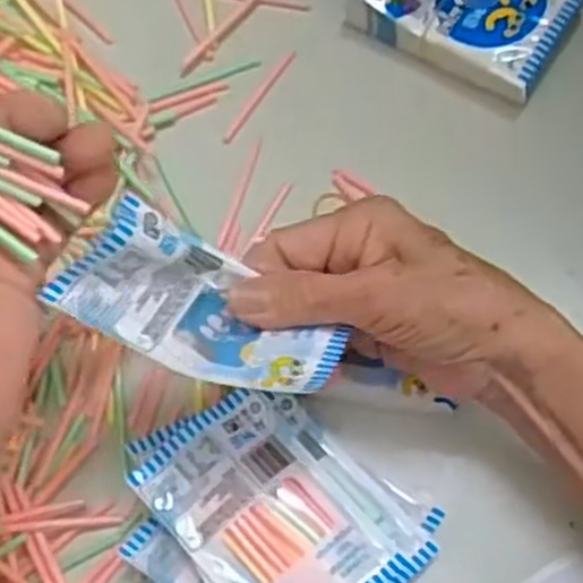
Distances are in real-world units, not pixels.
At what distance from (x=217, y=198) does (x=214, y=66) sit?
7.6 centimetres

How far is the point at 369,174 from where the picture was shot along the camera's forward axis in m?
0.465

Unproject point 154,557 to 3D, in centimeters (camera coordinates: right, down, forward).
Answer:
(-5.8, 11.2, 37.4)

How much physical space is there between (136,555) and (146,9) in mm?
292

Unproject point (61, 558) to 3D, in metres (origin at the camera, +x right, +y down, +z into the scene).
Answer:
(-0.101, 0.119, 0.396)

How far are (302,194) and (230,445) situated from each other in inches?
5.66

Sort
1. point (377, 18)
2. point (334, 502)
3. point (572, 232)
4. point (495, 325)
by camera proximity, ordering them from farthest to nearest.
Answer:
point (377, 18), point (572, 232), point (334, 502), point (495, 325)

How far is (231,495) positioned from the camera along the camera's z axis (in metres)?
0.368

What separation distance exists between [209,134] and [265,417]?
163 mm

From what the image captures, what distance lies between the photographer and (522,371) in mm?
337

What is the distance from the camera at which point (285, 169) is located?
0.466 meters

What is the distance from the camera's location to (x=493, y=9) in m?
0.456

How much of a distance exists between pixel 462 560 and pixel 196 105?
0.267 meters

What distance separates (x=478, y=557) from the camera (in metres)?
0.380

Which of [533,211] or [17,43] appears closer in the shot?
[533,211]

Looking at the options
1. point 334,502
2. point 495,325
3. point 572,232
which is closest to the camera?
point 495,325

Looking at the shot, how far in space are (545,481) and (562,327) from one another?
8.9 centimetres

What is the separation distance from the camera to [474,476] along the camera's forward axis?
398 mm

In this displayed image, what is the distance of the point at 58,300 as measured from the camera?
32.5 cm

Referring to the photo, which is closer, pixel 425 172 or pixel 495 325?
pixel 495 325

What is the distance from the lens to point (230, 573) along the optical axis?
35.6 centimetres

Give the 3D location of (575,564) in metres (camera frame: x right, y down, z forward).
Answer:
(0.125, 0.120, 0.371)
